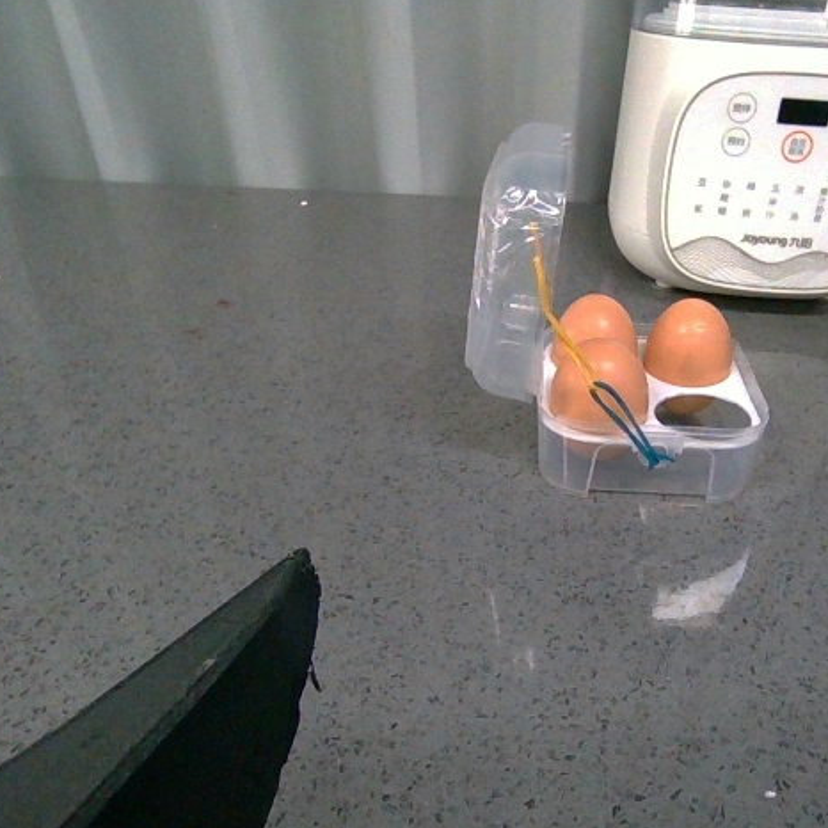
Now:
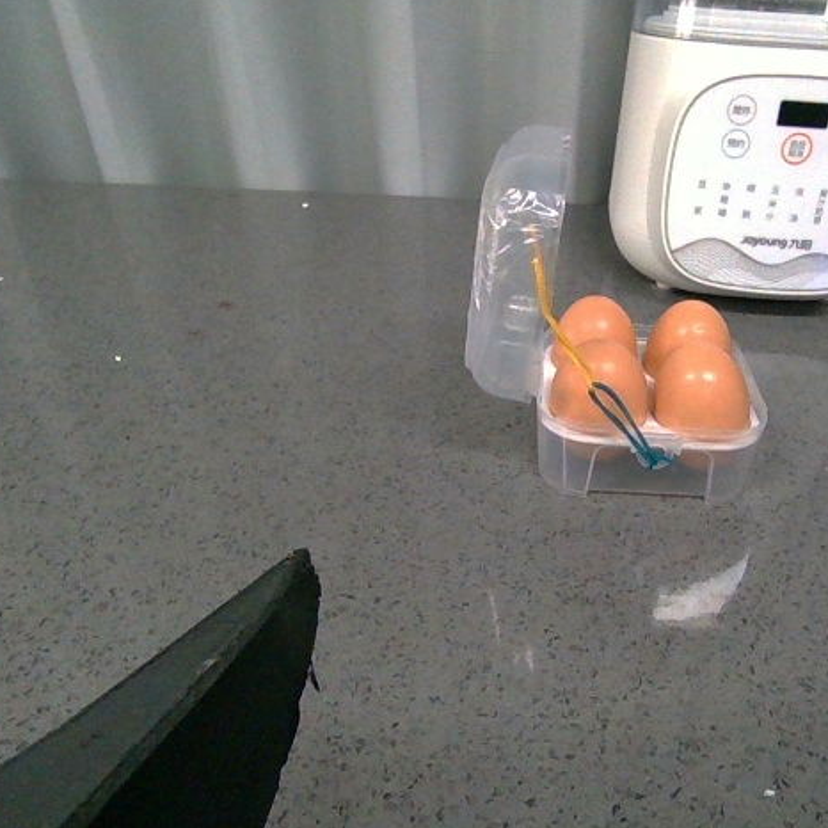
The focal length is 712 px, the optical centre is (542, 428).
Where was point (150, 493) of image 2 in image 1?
[147, 492]
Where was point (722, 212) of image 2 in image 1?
[722, 210]
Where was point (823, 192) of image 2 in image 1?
[823, 190]
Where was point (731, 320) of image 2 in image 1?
[731, 319]
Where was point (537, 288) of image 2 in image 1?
[538, 287]
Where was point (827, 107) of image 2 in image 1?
[827, 105]
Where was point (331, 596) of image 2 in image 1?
[330, 596]
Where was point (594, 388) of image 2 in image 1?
[595, 387]
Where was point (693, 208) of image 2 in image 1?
[693, 206]
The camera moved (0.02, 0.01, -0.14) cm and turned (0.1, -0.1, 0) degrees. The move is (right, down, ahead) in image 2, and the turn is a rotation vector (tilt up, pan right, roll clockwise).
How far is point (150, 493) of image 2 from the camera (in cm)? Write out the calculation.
In image 1: (147, 492)
Lens distortion: small
With the camera's turn undone = (147, 492) rotated by (-0.1, 0.1, 0) degrees = (149, 493)
Shift in x = 149 - 150 = -1 px, too small to triangulate
Estimated depth ≈ 30.1 cm
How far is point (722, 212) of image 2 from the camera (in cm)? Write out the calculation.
In image 1: (722, 210)
Lens distortion: small
With the camera's turn undone = (722, 210) rotated by (-0.1, 0.1, 0) degrees = (723, 211)
Shift in x = 723 - 722 = 1 px, too small to triangulate
Estimated depth ≈ 44.7 cm
